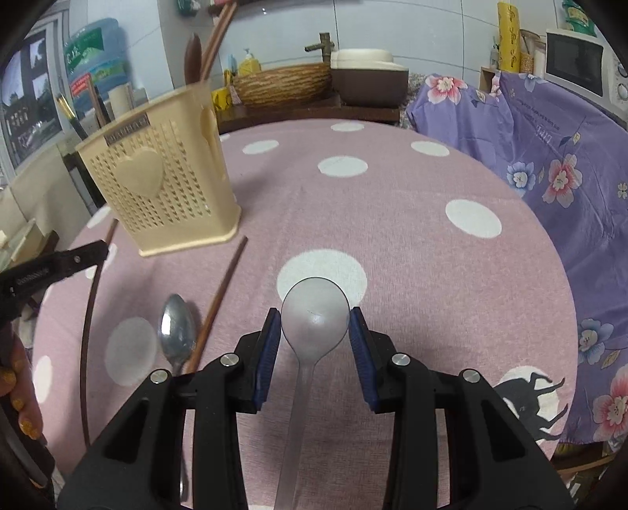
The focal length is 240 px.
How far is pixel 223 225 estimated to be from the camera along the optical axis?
23.2 centimetres

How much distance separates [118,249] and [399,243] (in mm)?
362

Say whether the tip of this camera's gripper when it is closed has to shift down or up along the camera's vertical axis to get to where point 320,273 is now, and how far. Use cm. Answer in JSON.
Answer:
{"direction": "up", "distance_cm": 2.0}

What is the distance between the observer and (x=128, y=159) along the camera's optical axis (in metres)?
0.154

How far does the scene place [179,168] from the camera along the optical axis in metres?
0.176

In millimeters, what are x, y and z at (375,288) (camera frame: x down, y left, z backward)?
(27, -47, -183)

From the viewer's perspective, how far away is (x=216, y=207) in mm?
216

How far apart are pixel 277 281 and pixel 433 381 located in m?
0.152

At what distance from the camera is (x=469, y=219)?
22.7cm

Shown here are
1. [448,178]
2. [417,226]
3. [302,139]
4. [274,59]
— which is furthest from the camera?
[274,59]

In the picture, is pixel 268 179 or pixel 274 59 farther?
pixel 274 59

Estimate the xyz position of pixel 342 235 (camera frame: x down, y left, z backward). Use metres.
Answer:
(-0.018, -0.027, -0.229)

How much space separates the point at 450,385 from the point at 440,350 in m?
0.089

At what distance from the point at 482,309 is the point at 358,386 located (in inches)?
4.48

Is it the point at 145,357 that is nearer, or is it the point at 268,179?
the point at 145,357

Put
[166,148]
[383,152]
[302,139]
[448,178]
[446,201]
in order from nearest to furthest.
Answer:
1. [166,148]
2. [446,201]
3. [448,178]
4. [383,152]
5. [302,139]

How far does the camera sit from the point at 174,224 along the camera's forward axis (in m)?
0.218

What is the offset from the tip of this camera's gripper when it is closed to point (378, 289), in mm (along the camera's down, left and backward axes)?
(-9, -48, -53)

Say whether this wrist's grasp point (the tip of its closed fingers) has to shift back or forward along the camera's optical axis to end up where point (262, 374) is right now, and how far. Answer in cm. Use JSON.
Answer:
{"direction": "back", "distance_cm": 5.5}

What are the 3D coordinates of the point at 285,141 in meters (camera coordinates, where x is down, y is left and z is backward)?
(-0.222, 0.057, -0.438)

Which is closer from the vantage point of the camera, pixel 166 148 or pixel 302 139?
pixel 166 148

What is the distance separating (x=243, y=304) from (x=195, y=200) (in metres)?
0.108

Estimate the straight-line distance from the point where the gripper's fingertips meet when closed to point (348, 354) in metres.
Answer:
0.041

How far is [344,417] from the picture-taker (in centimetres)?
11.9

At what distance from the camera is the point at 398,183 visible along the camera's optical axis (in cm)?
28.7

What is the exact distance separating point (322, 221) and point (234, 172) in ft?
0.670

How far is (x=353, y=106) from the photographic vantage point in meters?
0.629
